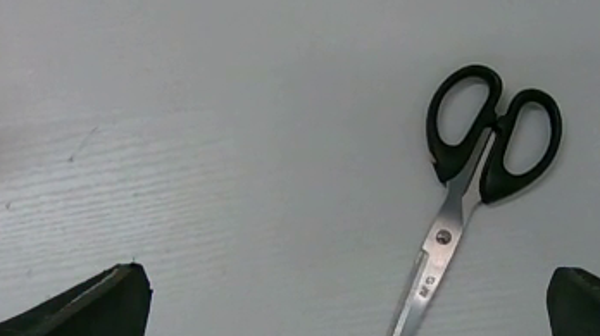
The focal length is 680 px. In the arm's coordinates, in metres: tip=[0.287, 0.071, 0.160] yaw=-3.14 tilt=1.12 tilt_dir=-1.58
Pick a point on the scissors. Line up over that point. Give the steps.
Scissors: at (475, 176)
Where the gripper would land: (340, 327)
Gap right in the image ≈ 0.064 m
Gap up in the image ≈ 0.070 m
Image right, in the arm's axes = (cos(yaw), sin(yaw)) = (cos(-3.14), sin(-3.14)) = (-1.000, -0.002)
Image up, in the arm's axes = (-sin(yaw), cos(yaw)) = (0.002, -1.000)
Move = gap right × image right + gap up × image up = 0.064 × (-1.000, -0.002) + 0.070 × (0.002, -1.000) = (-0.064, -0.070) m
Target = tip + move = (0.287, 0.071) + (-0.064, -0.070) = (0.223, 0.001) m
Length of the move = √((-0.064)² + (-0.070)²) = 0.095 m
Already lined up (within 0.02 m)? 0.095 ≥ 0.02, so no
